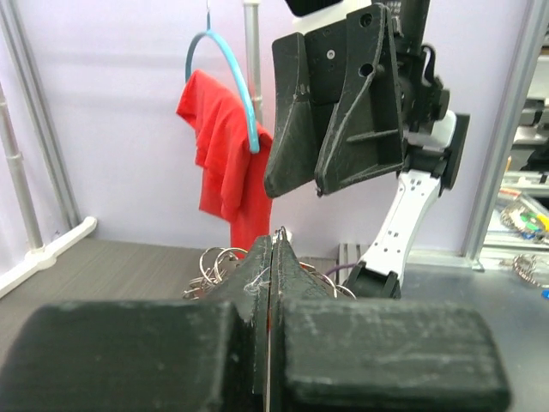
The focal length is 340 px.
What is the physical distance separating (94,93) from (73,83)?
0.176 feet

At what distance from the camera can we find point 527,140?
1.488 meters

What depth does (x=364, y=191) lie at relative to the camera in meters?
0.764

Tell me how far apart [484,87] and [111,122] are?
0.792 m

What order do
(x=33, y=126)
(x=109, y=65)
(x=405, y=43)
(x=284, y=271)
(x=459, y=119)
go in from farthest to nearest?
(x=33, y=126) > (x=109, y=65) > (x=459, y=119) > (x=405, y=43) > (x=284, y=271)

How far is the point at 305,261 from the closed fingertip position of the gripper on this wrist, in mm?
665

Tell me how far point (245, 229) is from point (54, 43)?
2.067ft

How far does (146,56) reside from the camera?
706 millimetres

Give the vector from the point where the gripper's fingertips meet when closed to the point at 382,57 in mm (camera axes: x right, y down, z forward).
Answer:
(67, -107, 52)

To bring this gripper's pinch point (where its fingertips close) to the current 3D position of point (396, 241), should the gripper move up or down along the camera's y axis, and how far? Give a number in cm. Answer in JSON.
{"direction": "down", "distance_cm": 3.2}

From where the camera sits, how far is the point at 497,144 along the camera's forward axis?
0.644m

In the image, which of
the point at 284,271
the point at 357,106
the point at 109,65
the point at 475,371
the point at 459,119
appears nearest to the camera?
the point at 475,371

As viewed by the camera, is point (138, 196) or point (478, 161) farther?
point (138, 196)

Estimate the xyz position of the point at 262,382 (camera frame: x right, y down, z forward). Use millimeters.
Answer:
(-2, 34, 64)

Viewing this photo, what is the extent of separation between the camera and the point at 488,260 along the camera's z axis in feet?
2.467

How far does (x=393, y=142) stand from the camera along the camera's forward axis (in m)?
0.210

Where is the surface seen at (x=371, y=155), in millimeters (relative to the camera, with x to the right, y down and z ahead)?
(60, -32, 209)

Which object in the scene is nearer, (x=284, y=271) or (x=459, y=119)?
(x=284, y=271)

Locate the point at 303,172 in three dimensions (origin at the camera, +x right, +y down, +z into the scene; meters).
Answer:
(0.018, -0.022, 0.213)

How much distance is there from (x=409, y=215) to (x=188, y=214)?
21.77 inches

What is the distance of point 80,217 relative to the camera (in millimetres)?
918

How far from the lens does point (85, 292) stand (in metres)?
0.677

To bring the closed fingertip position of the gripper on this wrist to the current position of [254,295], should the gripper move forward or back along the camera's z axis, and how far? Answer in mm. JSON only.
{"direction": "back", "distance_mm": 65}

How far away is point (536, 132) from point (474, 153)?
3.943 ft

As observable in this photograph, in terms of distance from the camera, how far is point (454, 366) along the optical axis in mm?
31

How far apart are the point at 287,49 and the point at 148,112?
62.2 cm

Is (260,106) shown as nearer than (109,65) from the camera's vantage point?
Yes
